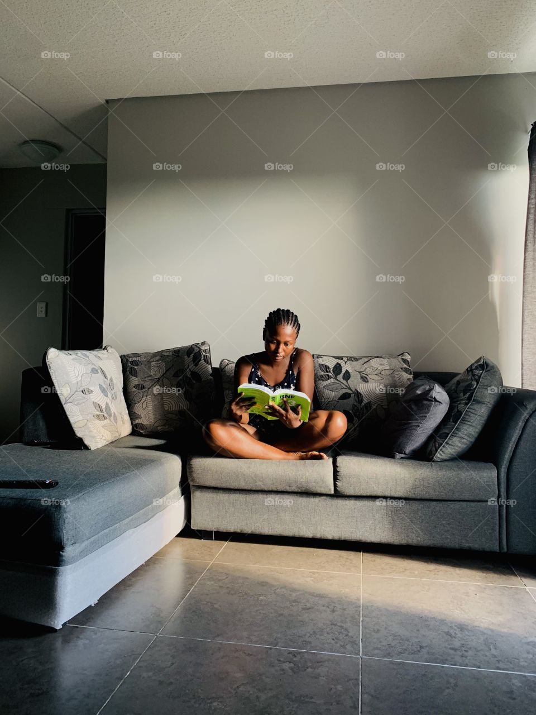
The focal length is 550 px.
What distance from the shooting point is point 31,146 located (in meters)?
4.42

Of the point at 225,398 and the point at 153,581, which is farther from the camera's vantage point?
the point at 225,398

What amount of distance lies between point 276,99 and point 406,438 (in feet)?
7.78

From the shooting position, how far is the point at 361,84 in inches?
136

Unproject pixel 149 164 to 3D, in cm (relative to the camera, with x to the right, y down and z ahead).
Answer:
(-80, -131, 371)

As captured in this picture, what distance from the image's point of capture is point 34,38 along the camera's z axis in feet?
9.87

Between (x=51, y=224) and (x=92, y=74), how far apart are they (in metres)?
1.92

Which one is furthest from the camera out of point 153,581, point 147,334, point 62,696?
point 147,334

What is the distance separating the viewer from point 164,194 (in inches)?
144

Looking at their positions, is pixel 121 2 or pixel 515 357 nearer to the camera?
pixel 121 2

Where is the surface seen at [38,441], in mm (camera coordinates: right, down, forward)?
(-1123, 411, 2670)

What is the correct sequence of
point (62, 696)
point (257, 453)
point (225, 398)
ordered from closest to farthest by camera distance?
point (62, 696)
point (257, 453)
point (225, 398)

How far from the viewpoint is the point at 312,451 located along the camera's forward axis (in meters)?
2.64

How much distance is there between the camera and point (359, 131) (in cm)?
344

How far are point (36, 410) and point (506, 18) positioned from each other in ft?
10.0

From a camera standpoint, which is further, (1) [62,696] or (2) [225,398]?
(2) [225,398]

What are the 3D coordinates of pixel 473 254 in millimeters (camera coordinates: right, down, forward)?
(1230, -614, 3273)

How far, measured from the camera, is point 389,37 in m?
2.95

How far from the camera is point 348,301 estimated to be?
135 inches

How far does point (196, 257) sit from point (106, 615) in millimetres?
2373

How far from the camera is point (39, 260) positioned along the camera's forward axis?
500cm

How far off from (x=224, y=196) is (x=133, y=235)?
68 cm

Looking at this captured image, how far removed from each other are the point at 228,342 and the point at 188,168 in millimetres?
1198
